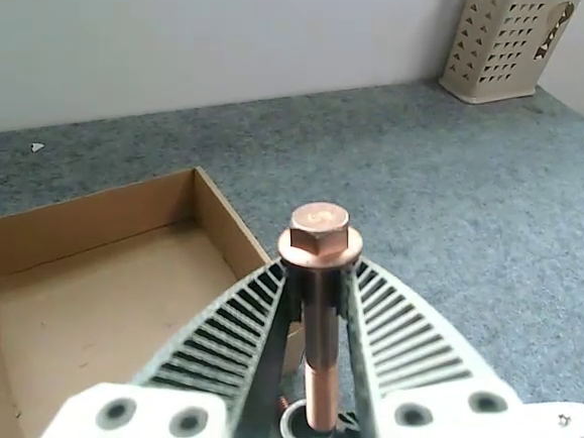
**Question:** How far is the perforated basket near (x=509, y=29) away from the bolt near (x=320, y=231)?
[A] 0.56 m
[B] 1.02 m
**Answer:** [A]

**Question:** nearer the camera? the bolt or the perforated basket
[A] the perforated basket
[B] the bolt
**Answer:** [B]

